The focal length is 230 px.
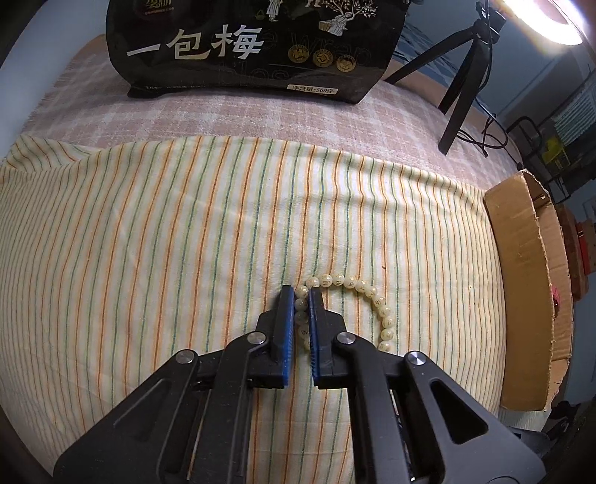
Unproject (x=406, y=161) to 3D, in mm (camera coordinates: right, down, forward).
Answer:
(95, -65, 180)

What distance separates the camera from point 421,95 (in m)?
0.26

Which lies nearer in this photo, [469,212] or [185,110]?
[185,110]

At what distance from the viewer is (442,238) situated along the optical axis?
0.16 metres

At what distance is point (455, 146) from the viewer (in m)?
0.23

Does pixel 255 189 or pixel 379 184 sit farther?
pixel 379 184

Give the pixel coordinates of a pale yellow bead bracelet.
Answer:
(367, 294)

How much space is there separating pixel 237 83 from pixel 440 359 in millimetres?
265

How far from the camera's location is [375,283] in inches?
5.20

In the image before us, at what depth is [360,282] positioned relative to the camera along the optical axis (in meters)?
0.13

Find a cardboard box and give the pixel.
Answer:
(522, 279)

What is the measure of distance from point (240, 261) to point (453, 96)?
348 mm

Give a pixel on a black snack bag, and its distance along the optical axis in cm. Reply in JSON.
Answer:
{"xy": [253, 48], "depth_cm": 13.0}

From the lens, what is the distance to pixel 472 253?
6.46 inches

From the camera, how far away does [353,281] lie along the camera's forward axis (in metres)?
0.13

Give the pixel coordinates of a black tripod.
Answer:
(462,86)

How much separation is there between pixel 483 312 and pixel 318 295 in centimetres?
16.6

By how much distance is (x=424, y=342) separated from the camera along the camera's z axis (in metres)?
0.12

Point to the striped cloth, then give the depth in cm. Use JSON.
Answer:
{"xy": [149, 242], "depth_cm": 10.6}

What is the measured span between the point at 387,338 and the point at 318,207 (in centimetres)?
9.1

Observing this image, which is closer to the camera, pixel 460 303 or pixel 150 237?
pixel 150 237

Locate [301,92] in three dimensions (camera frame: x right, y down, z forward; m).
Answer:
(0.002, -0.128, 0.177)
